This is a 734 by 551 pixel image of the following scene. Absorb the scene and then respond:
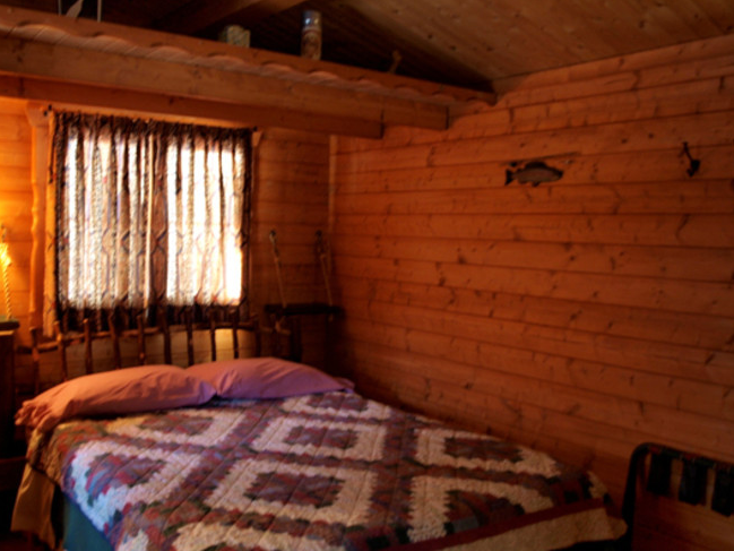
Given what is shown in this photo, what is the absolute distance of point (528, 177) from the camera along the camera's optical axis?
4.00m

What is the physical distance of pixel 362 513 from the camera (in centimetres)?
252

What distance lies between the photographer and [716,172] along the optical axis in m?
3.21

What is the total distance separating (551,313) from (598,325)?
0.94 feet

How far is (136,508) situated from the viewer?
2515 mm

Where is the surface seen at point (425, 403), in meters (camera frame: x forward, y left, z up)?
(4.66, -0.37, -0.81)

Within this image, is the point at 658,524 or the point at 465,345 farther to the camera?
the point at 465,345

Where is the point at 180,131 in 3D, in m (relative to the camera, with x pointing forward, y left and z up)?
(4.53, 1.16, 0.89)

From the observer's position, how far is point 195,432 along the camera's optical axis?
11.2 ft

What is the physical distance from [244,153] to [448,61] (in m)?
1.46

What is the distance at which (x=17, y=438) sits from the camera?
3.94m

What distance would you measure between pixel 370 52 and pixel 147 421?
2.43 metres

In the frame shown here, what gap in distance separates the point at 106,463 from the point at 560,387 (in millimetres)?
2238

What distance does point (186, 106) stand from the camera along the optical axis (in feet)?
14.2

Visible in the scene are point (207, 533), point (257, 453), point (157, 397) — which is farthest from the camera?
point (157, 397)

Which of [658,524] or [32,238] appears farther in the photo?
[32,238]

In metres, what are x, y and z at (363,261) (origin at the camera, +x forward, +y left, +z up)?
(5.16, 0.03, 0.10)

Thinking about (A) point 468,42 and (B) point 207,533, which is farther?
(A) point 468,42

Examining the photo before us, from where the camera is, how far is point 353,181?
207 inches

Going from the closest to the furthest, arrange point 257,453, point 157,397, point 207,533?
point 207,533 < point 257,453 < point 157,397

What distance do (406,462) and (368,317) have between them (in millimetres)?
2093

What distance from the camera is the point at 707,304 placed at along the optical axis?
323cm

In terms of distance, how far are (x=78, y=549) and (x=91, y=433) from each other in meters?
0.59
